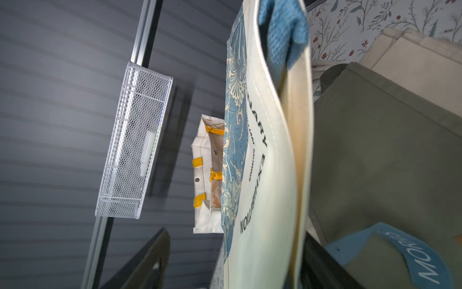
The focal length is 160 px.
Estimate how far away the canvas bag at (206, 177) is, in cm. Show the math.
True size ~ 31.2 cm
Edges: (206, 232), (208, 115)
Size in the image = sqrt((208 - 206)**2 + (232 - 115)**2) = 117 px
Depth = focal length * true size / size in the image = 160 * 31.2 / 117 = 42.7 cm
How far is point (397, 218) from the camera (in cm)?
21.8
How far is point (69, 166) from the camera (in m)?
0.468
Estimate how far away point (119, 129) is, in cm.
43.2
